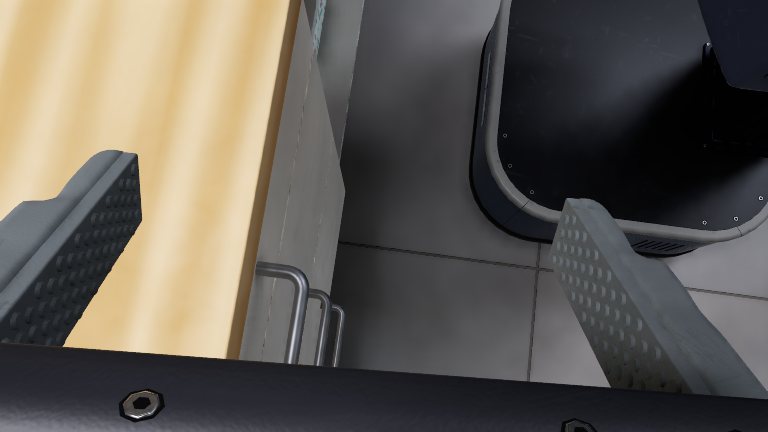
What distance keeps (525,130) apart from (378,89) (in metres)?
0.386

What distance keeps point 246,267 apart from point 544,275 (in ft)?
3.142

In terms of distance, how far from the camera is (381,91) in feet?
4.120

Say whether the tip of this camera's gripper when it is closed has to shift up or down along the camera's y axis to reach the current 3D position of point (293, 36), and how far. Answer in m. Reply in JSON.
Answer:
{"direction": "up", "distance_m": 0.101}

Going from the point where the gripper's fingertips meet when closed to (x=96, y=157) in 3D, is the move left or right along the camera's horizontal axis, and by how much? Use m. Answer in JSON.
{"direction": "left", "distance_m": 0.061}

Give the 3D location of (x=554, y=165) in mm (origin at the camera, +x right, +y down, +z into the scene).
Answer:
(269, -80, 967)

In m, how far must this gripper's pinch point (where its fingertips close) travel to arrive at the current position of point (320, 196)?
0.579

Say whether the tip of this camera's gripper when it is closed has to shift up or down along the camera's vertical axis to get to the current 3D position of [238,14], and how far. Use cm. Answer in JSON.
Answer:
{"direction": "up", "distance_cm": 10.6}

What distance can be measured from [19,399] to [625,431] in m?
0.069

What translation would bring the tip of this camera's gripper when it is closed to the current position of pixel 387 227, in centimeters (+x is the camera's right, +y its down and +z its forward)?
(1.5, 2.5, 103.7)

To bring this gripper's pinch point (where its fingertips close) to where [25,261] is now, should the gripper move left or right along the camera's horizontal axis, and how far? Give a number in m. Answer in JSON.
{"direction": "left", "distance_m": 0.056}

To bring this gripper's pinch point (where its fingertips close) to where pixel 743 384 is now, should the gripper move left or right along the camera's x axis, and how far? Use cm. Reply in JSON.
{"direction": "right", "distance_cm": 6.9}

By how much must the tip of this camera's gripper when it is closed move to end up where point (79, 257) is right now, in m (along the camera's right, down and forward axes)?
(-0.053, 0.010, -0.041)

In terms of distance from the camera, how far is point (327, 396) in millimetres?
72

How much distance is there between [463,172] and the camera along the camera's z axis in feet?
4.015

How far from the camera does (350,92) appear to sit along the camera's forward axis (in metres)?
1.255

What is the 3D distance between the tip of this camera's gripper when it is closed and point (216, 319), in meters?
0.160

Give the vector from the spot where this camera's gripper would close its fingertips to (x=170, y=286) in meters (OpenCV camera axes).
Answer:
(-0.096, 0.036, 0.135)

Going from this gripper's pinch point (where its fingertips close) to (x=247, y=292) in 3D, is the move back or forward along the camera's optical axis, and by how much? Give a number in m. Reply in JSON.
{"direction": "forward", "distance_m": 0.157}

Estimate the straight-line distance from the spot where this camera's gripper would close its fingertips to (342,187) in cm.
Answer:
85.7
